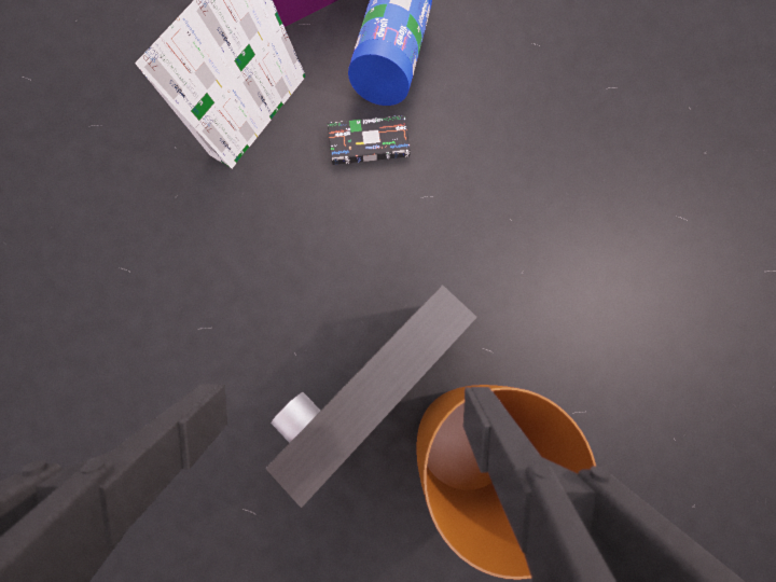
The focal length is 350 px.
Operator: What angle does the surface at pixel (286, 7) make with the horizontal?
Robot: 90°.
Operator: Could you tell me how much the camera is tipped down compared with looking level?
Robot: 78°.
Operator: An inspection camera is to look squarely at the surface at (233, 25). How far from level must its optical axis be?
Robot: 14°.
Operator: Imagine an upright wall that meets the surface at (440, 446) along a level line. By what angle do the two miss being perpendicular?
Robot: 0°.
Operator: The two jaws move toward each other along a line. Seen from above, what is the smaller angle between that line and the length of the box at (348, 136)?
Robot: 8°.
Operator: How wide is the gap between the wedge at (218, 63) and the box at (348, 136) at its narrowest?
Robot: 50 millimetres.
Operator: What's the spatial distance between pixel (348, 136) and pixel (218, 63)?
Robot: 109 millimetres.
